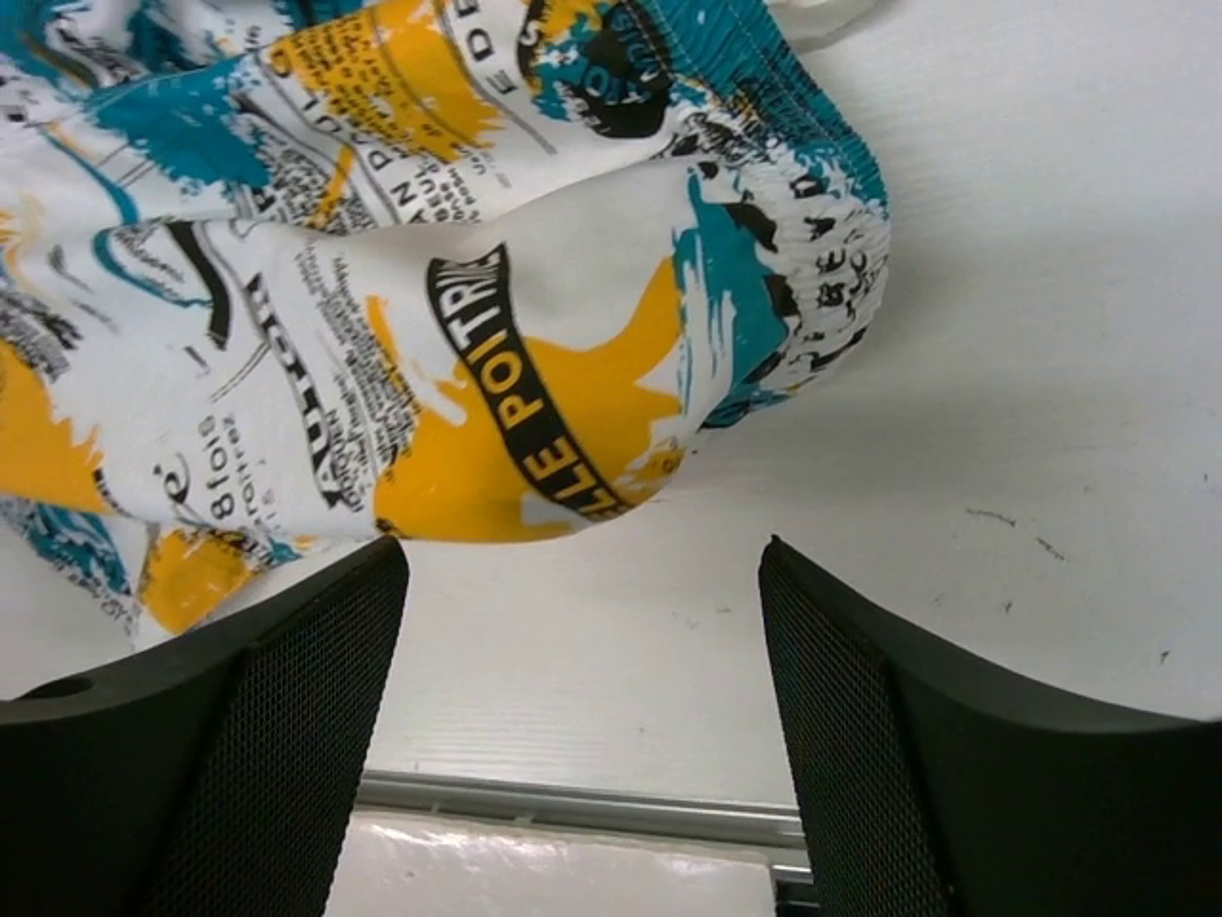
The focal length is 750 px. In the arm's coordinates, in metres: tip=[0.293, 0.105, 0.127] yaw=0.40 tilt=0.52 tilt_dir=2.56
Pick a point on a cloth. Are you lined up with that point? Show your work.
Cloth: at (409, 268)
Where the gripper would land: (602, 518)
Offset right in the picture ≈ -0.052 m
Offset up in the picture ≈ 0.046 m
Picture right, in the arm's axes = (cos(yaw), sin(yaw)) = (cos(0.40), sin(0.40)) = (0.921, 0.389)
Picture up, in the arm's axes = (-sin(yaw), cos(yaw)) = (-0.389, 0.921)
Move = offset right × picture right + offset up × picture up = -0.052 × (0.921, 0.389) + 0.046 × (-0.389, 0.921) = (-0.066, 0.022) m
New position = tip + move = (0.293, 0.105) + (-0.066, 0.022) = (0.227, 0.127) m
Distance to move = √((-0.066)² + 0.022²) = 0.070 m
Lined up (within 0.02 m)? 0.070 ≥ 0.02, so no
